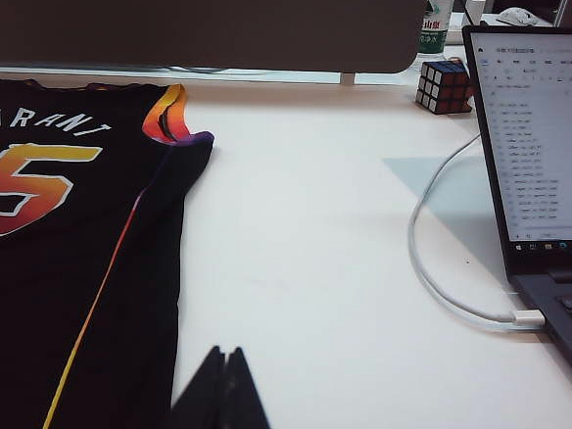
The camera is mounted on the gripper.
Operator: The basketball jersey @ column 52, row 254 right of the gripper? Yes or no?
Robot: no
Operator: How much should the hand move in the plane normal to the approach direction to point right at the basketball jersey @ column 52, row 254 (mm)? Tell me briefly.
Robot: It's 160 mm to the left and 133 mm down.
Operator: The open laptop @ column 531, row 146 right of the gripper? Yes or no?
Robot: yes
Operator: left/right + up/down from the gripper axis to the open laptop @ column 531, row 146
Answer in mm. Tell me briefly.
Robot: Go 199 mm to the right and 65 mm down.
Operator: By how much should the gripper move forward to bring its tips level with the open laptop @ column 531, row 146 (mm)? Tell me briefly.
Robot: The open laptop @ column 531, row 146 is 247 mm ahead.
